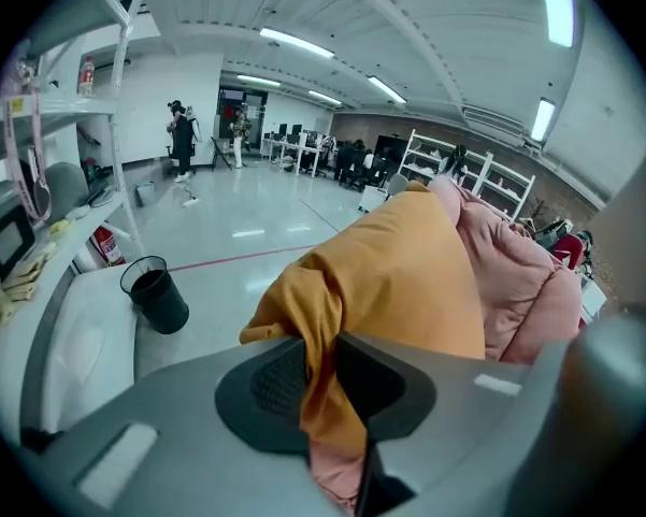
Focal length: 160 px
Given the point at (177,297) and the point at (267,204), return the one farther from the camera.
point at (267,204)

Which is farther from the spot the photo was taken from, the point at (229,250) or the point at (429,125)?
point at (429,125)

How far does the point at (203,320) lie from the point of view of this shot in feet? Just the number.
2.4

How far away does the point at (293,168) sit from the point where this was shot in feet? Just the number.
13.5

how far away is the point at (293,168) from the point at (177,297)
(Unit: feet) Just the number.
14.5

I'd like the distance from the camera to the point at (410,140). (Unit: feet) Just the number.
10.8

